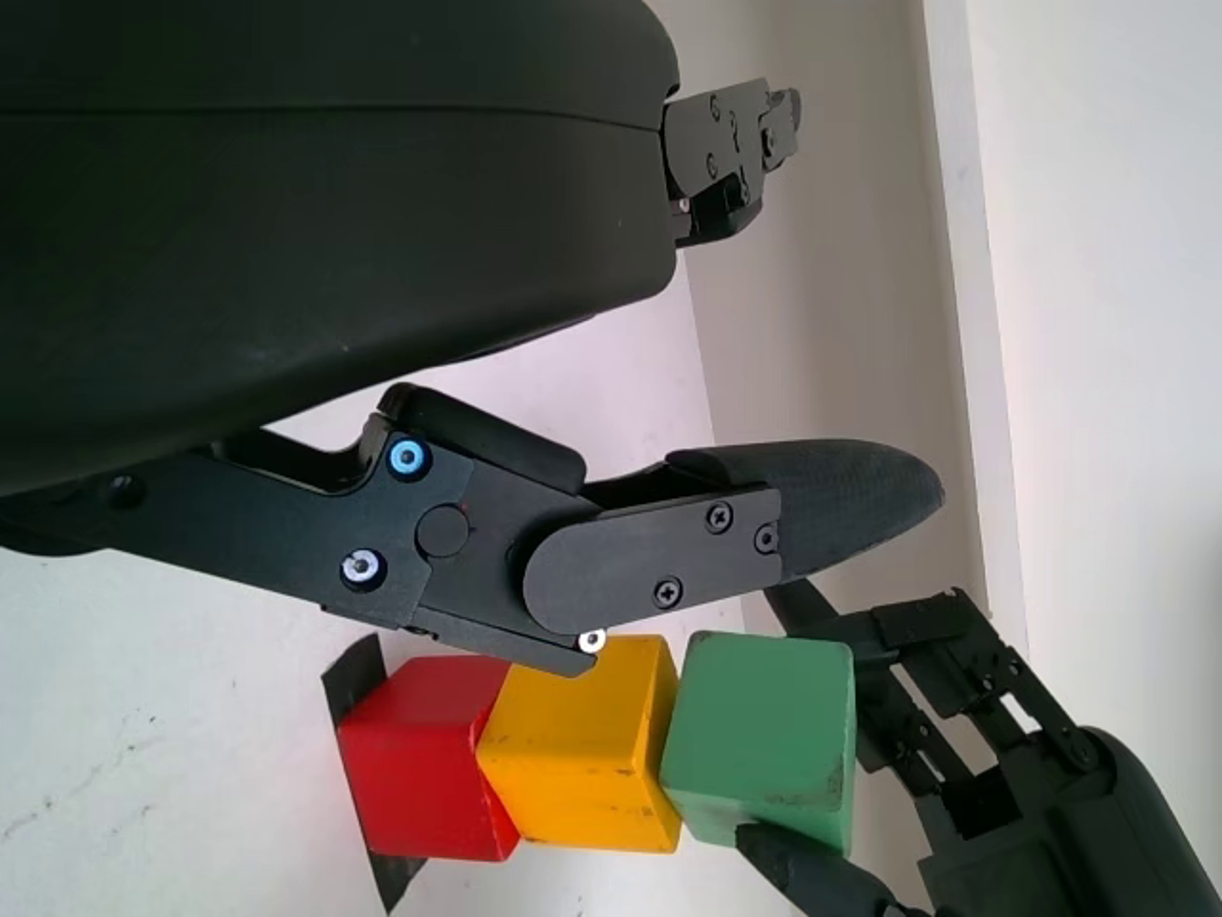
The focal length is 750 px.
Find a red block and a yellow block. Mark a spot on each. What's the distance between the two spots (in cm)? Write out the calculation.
Red block: pixel (426, 803), depth ~ 18.5 cm
Yellow block: pixel (569, 746), depth ~ 17.0 cm
Difference in the image plane ~ 4.2 cm
Depth difference = 18.5 - 17.0 = 1.5 cm
Distance = sqrt(difference in the image plane**2 + depth difference**2) = sqrt(4.2**2 + 1.5**2) = 4.5 cm
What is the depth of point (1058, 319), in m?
0.468
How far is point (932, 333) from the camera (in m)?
0.501
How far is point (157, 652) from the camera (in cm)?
15.4
